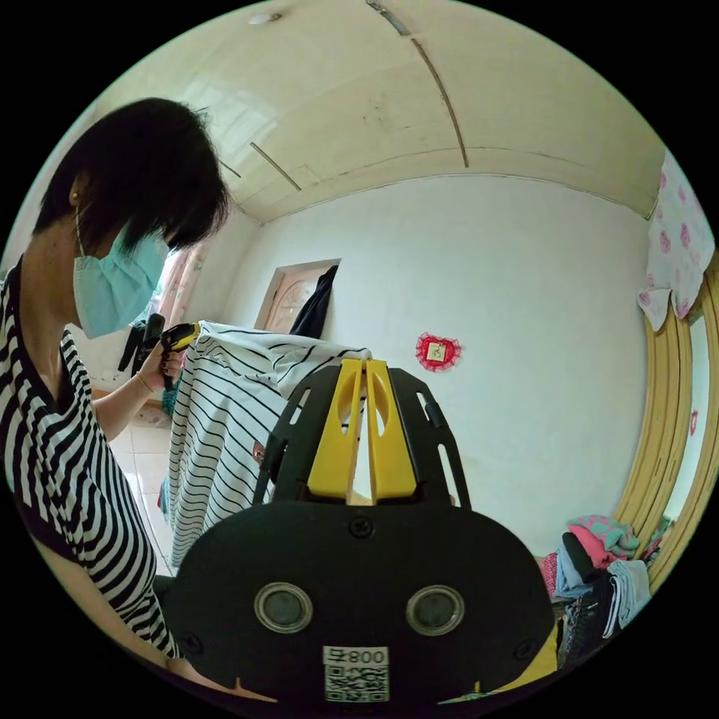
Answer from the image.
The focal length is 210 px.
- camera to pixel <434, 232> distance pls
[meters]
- 2.340 meters.
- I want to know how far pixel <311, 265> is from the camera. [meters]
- 3.610 meters.
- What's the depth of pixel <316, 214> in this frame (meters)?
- 3.747 meters.
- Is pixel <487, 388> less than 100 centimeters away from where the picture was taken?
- No.
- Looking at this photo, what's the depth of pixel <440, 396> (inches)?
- 83.9 inches.
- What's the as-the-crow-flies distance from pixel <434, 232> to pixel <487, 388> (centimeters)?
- 204.3 centimeters.
